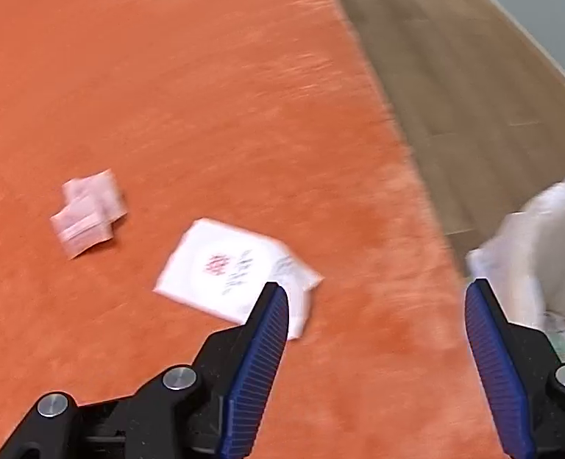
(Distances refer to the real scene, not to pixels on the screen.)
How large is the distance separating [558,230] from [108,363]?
1.164 feet

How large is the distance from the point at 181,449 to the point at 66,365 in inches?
10.58

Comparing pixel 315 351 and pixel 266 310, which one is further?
pixel 315 351

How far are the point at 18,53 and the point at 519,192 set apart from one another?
1.042 metres

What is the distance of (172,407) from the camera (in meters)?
0.077

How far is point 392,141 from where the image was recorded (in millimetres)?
405

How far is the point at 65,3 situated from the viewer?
0.640 m

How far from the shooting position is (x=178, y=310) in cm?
31.2

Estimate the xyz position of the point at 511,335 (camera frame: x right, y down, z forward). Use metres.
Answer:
(0.048, 0.024, 0.087)

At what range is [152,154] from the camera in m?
0.405

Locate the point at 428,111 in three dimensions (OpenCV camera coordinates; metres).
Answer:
(0.382, -0.311, 1.126)

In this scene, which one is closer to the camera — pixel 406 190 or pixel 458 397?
pixel 458 397

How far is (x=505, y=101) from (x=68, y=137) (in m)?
1.138

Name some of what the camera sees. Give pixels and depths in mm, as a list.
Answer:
- small crumpled pinkish scrap (87,212): 340 mm
- white printed wrapper (226,265): 315 mm
- orange bed (115,75): 490 mm

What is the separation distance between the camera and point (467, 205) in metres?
0.937

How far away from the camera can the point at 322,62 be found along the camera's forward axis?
1.549 feet

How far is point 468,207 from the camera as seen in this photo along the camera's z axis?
0.934 meters

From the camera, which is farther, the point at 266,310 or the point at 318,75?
the point at 318,75
